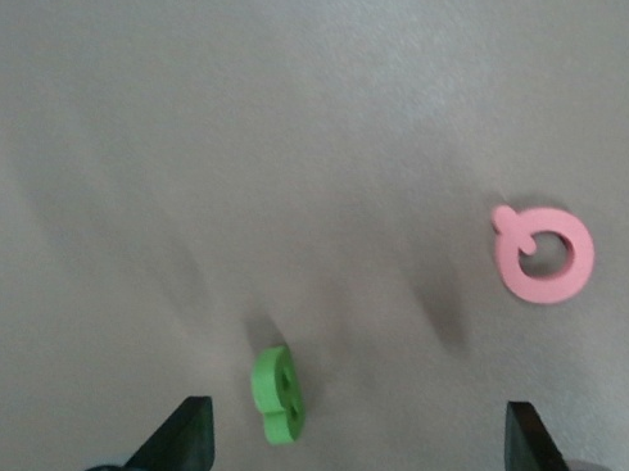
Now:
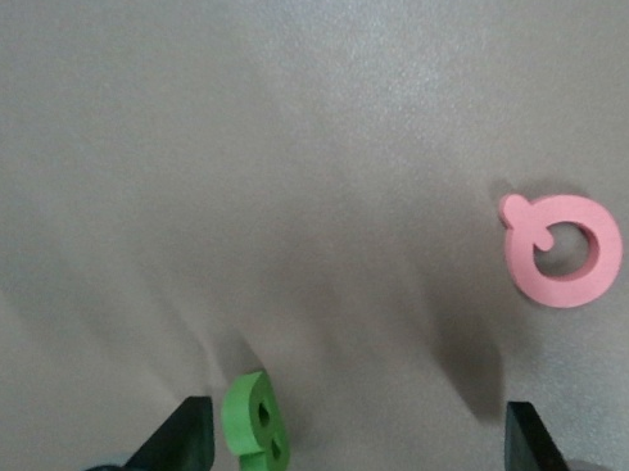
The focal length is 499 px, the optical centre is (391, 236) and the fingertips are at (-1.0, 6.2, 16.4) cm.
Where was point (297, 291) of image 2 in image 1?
[317, 279]
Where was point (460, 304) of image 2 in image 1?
[455, 297]
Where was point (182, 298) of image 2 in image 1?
[218, 278]
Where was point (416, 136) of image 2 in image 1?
[423, 151]
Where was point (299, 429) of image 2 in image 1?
[315, 395]
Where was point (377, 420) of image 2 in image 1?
[381, 393]
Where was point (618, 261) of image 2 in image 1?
[590, 266]
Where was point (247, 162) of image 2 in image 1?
[280, 168]
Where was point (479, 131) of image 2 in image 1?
[477, 150]
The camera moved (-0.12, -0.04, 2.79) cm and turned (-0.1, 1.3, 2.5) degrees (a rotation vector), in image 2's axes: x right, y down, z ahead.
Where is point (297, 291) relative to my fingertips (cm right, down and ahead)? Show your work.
Same point in image 1: (317, 279)
Lens distortion: small, but the point shifts too little to triangulate reliably
Depth by eye ~ 15.6 cm
Right of the camera = (x - centre x) * depth / focal length = (297 - 391) * 15.6 / 499 = -2.9 cm
Down from the camera = (y - centre y) * depth / focal length = (291 - 236) * 15.6 / 499 = 1.7 cm
From the fingertips = (right, down, depth) - fingertips = (-2.9, 1.7, 15.6) - (-1.0, 6.2, 16.4) = (-1.9, -4.5, -0.8) cm
Between the fingers? no
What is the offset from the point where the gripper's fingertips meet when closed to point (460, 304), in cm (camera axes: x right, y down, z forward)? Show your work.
Same point in image 1: (455, 297)
Lens distortion: small
Corrected for the turn = (455, 297) rotated by (0.1, -1.3, -2.5) degrees = (446, 293)
Shift in x = 446 - 460 = -14 px
Pixels from centre = 446 - 391 = 55 px
Depth = (focal length * move right - pixels from centre * move ahead) / shift = (499 * (-0.12) - 55 * 2.79) / (-14) = (-59.88 - 153.45) / (-14) = -213.33 / (-14) = 15.2 cm
Right of the camera = (x - centre x) * depth / focal length = (460 - 391) * 15.2 / 499 = 2.1 cm
Down from the camera = (y - centre y) * depth / focal length = (304 - 236) * 15.2 / 499 = 2.1 cm
From the fingertips = (right, down, depth) - fingertips = (2.1, 2.1, 15.2) - (-1.0, 6.2, 16.4) = (3.1, -4.1, -1.2) cm
Between the fingers? no
